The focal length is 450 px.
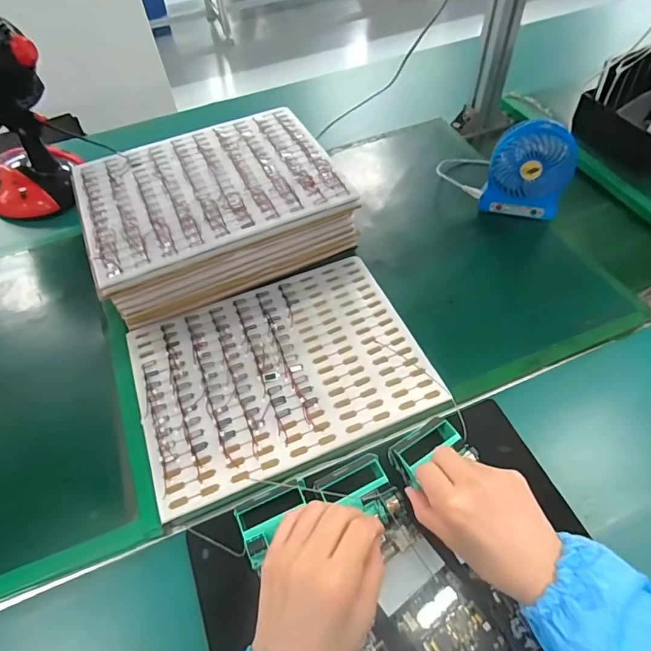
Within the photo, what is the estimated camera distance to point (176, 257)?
0.503 m

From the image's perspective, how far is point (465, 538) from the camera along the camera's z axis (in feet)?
1.077

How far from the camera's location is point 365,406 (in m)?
0.485

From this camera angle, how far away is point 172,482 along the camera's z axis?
44.5 centimetres

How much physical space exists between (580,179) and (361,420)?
0.543m

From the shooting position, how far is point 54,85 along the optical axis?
1.103 m

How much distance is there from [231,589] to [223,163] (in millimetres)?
491

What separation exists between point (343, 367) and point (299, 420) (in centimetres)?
8.1

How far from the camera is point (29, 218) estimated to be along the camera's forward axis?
72.5cm

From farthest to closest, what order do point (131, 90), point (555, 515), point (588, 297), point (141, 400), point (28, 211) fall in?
point (131, 90)
point (28, 211)
point (588, 297)
point (141, 400)
point (555, 515)

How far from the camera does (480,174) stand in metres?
0.698

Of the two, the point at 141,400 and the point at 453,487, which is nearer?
the point at 453,487

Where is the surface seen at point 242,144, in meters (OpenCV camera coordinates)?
(-0.114, -0.248, 0.613)

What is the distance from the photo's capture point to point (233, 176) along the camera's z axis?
0.572m

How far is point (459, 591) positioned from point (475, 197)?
51.2 centimetres

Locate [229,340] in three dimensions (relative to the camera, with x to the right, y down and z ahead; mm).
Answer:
(-116, 18, 543)

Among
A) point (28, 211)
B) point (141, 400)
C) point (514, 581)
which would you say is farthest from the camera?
point (28, 211)

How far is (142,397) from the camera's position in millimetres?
503

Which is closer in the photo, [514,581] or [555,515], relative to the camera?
[514,581]

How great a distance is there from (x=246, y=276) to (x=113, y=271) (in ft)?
0.515

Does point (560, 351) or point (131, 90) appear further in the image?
point (131, 90)

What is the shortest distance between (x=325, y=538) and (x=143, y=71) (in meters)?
1.341

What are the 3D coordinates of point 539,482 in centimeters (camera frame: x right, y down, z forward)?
(21.3, 15.6, 44.7)
